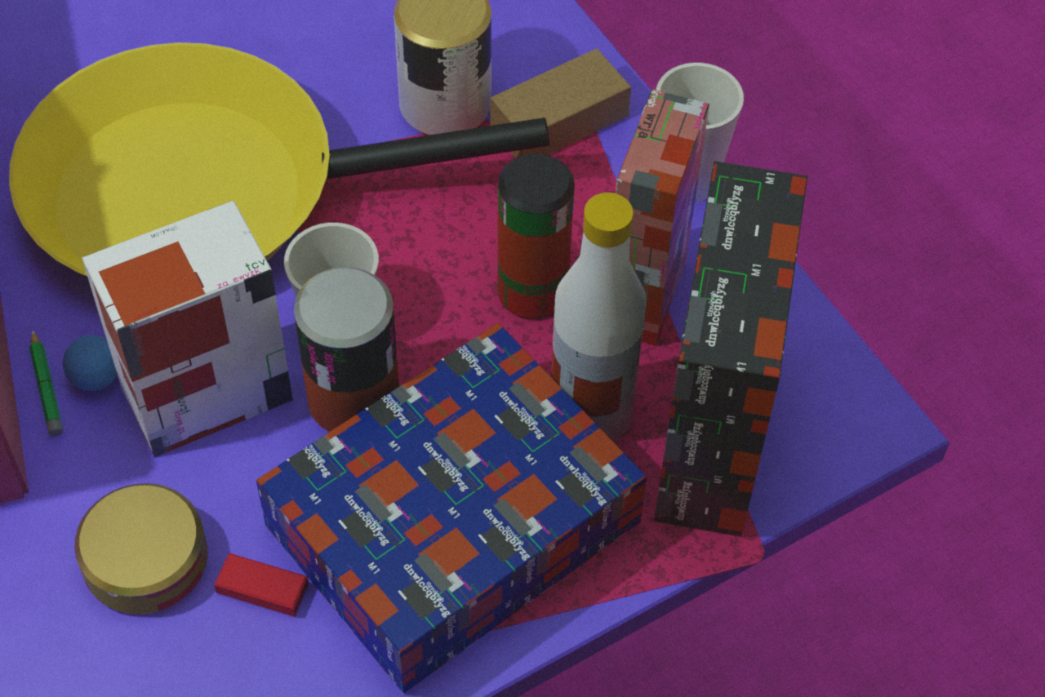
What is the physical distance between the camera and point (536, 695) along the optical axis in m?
2.124

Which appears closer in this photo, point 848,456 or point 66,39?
point 848,456

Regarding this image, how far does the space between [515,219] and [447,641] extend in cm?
29.4

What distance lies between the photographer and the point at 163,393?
1.244 meters

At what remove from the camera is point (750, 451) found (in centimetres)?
117.7

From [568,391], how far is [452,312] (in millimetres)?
150

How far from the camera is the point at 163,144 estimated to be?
57.19 inches

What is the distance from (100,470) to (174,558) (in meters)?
0.115

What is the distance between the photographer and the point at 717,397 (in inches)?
44.61

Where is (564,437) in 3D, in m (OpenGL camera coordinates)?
(0.028, -0.060, -1.237)

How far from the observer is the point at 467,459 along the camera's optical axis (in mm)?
1226

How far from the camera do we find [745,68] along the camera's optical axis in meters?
2.673

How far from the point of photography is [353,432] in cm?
123.7

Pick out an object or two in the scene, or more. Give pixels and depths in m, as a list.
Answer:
- can (443, 63): 1.391 m
- pan (197, 149): 1.450 m

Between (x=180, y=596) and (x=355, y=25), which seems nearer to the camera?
(x=180, y=596)

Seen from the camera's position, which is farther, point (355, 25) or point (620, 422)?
point (355, 25)

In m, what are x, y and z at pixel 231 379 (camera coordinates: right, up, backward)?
(-0.201, -0.021, -1.269)

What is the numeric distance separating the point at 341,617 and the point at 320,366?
0.168 metres
